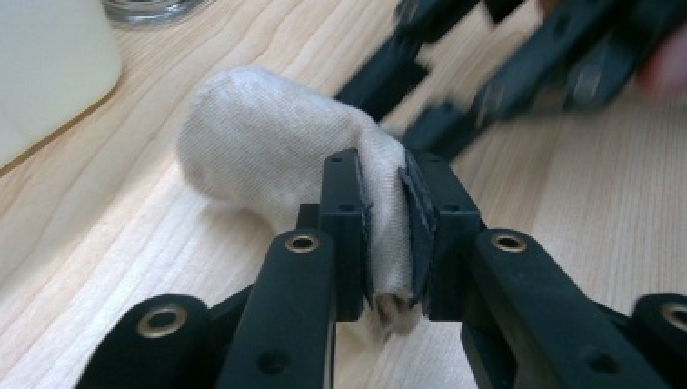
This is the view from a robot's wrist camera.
Of point x=160, y=144 and point x=213, y=288, which one is farther from the camera? Reply in plain English.
Given point x=213, y=288 and point x=160, y=144, the farther one from the lens is point x=160, y=144.

Would you say point x=171, y=140 or point x=304, y=169 is farther from the camera? Reply in plain English.
Of the two, point x=171, y=140 and point x=304, y=169, the farther is point x=171, y=140.

I'd like the distance from the camera to point x=607, y=279. Reply in plain English.
Seen from the camera, point x=607, y=279 lies at a depth of 14.6 centimeters.

